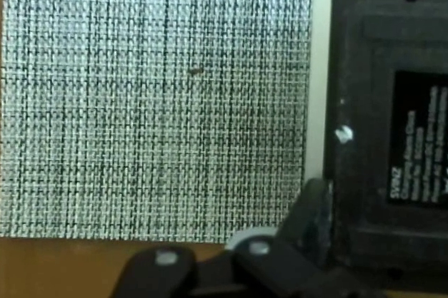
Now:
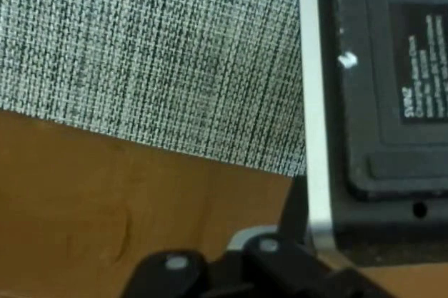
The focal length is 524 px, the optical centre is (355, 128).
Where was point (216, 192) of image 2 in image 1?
hidden
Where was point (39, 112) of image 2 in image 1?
[123, 234]
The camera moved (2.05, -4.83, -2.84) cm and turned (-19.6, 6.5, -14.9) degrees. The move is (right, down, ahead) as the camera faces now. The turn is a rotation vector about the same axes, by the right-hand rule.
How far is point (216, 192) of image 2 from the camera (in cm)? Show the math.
In image 1: hidden, so can't triangulate
Estimated depth ~ 25.5 cm
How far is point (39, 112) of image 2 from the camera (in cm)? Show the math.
In image 1: (123, 234)
Lens distortion: small
Without the rotation = (123, 234) rotated by (19.6, -6.5, 14.9) degrees = (48, -21)
Disparity in y = -21 - 112 = -133 px
Pixels from centre = -21 - 128 = -149 px
Depth = (focal length * move down - pixels from centre * move ahead) / disparity = (524 * (-4.83) - (-149) * (-2.84)) / (-133) = (-2530.92 - 423.16) / (-133) = -2954.08 / (-133) = 22.2 cm
